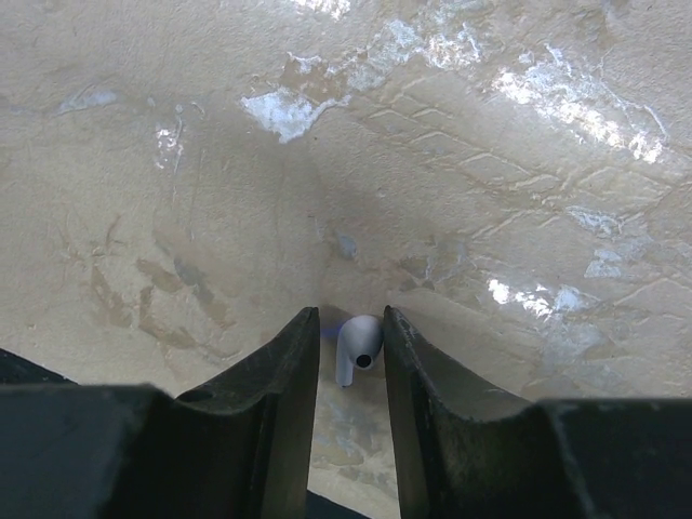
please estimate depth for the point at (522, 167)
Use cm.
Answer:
about 12.9cm
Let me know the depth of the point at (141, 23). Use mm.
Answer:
about 134mm
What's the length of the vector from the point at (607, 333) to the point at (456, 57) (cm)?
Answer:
about 10.1cm
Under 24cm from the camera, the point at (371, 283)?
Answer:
yes
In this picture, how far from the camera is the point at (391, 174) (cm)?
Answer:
about 13.6cm
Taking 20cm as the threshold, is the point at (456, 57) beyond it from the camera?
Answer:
no
